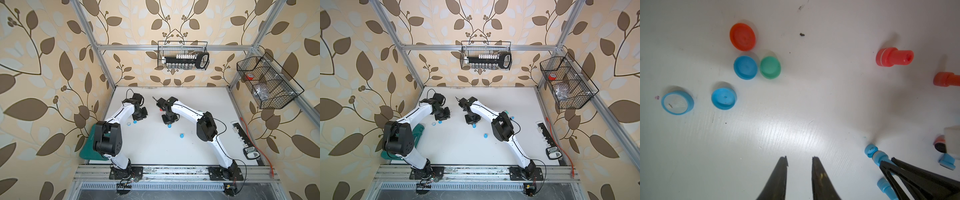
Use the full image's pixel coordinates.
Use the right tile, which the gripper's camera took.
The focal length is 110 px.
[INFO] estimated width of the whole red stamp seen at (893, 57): 2.4 centimeters
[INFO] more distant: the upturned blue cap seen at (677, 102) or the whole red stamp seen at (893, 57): The whole red stamp
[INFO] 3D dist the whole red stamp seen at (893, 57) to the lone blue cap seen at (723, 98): 23.5 centimeters
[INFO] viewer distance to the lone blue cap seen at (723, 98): 14.2 centimeters
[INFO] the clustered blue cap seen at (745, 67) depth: 13.6 centimeters
